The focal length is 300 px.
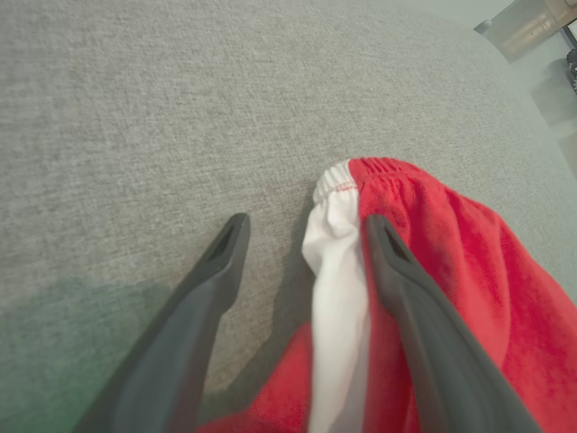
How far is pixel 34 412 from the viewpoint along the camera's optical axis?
58 millimetres

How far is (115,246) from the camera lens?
74mm

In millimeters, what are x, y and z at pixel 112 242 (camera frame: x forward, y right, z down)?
(74, -44, 6)

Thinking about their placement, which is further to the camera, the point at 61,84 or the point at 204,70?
the point at 204,70

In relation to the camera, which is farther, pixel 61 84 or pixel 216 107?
pixel 216 107

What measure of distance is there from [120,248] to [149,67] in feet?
0.189

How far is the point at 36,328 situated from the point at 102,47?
7.8cm

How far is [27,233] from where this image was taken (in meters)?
0.064

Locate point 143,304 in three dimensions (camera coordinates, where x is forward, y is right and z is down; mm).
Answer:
(74, -36, 22)

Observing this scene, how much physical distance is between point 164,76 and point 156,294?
0.068 metres

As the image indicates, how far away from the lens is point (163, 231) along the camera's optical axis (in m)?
0.081

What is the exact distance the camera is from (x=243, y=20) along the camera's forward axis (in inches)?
4.73

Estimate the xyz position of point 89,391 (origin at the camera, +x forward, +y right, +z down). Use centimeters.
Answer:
(6.4, -4.3, 3.8)

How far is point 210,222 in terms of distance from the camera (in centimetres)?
8.8

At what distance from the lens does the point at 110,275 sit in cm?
7.2

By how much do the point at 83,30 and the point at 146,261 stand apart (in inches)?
2.81

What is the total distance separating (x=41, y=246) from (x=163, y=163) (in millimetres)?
35

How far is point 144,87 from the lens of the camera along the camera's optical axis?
89 millimetres

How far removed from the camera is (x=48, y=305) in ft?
0.210
